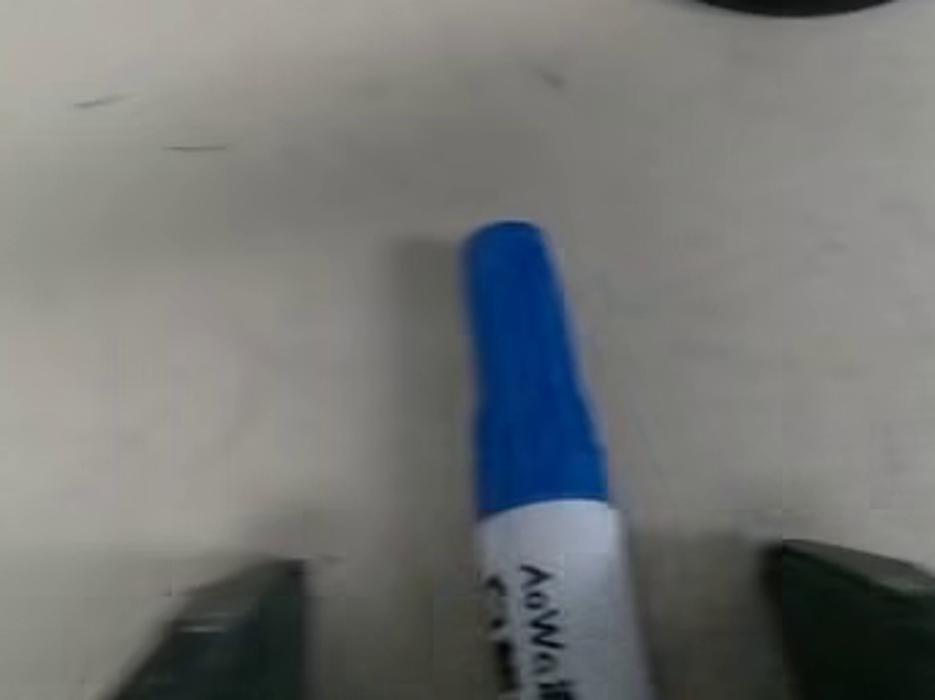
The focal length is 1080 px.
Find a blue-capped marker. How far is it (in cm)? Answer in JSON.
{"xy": [549, 603], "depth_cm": 9.8}
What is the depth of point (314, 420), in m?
0.117
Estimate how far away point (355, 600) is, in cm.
11.0
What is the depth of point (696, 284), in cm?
11.9
